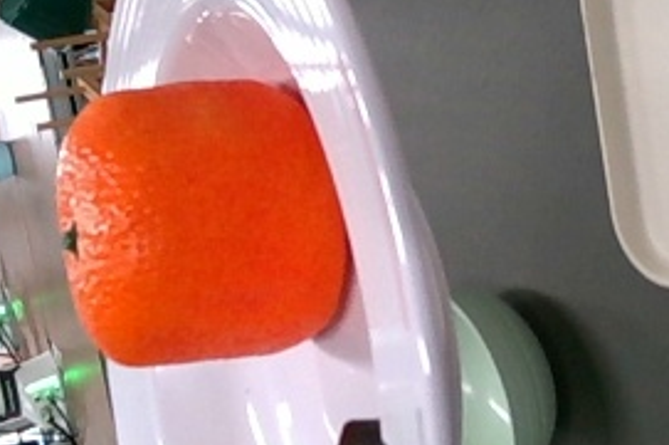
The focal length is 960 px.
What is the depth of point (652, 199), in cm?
47.5
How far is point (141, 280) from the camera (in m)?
0.187
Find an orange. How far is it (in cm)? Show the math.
Position in the image: (198, 199)
Endpoints: (181, 82), (221, 356)
Apparent span = sqrt((221 - 181)^2 + (356 - 82)^2) = 277 px
Physical span: about 5.9 cm
Distance from the camera = focal length * physical span / apparent span = 960 * 5.9 / 277 = 20.4 cm
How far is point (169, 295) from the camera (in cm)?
18.9
